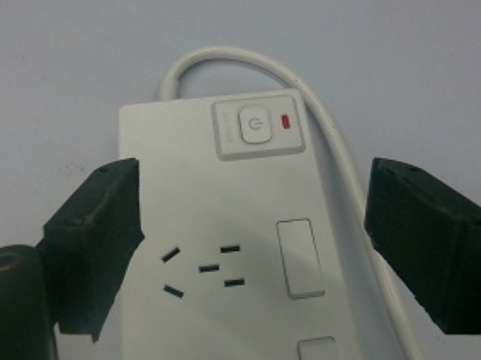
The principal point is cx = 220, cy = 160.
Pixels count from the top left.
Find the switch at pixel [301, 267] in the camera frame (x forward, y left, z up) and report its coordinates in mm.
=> (140, -31, -41)
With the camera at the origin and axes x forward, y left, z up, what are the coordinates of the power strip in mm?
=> (137, -6, -52)
